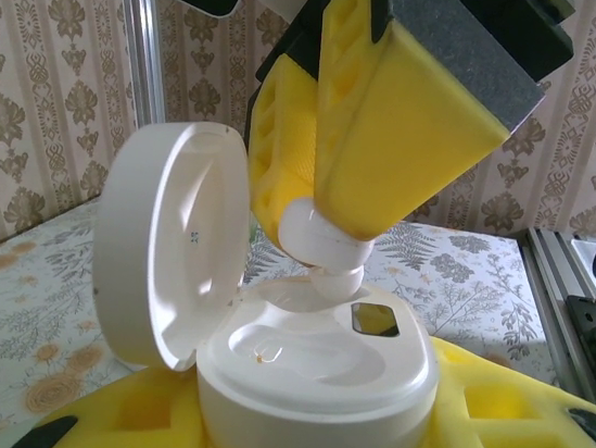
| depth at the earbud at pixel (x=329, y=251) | 8.8 centimeters. |
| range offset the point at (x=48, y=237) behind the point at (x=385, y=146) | 53.7 centimeters. |
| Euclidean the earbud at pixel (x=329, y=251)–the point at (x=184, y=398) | 3.9 centimeters. |
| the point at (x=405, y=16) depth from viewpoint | 8.0 centimeters. |
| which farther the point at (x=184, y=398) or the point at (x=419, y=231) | The point at (x=419, y=231). |
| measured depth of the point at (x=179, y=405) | 6.5 centimeters. |
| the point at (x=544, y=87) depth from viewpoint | 61.5 centimeters. |
